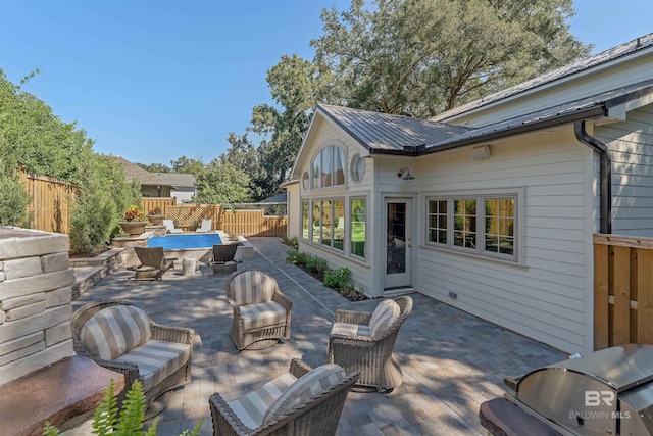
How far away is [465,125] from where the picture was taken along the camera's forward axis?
39.1 feet

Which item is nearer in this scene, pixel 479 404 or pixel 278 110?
pixel 479 404

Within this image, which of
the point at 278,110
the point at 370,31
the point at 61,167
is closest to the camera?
the point at 61,167

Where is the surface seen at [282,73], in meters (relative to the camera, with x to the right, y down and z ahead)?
(-3.37, -10.99, 22.94)

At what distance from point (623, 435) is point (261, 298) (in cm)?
436

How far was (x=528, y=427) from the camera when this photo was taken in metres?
1.85

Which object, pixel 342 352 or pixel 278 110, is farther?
pixel 278 110

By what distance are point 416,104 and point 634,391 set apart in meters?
20.5

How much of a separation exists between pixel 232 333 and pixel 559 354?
16.1ft

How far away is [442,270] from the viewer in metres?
6.70

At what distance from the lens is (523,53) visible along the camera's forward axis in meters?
15.7

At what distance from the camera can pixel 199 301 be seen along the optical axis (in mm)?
6664

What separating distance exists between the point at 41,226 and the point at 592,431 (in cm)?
1128

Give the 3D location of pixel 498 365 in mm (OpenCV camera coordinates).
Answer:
(2320, 1983, 4082)

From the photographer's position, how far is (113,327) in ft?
10.6

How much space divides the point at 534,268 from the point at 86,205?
38.8 feet

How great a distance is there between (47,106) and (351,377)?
903 inches

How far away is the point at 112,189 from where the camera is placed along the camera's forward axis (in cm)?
1394

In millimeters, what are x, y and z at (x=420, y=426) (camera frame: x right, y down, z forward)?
(912, 2011, 2922)

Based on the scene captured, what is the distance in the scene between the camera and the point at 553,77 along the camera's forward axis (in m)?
9.33

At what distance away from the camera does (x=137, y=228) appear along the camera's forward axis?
12.4m

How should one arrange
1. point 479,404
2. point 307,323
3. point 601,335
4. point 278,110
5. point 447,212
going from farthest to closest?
point 278,110, point 447,212, point 307,323, point 601,335, point 479,404
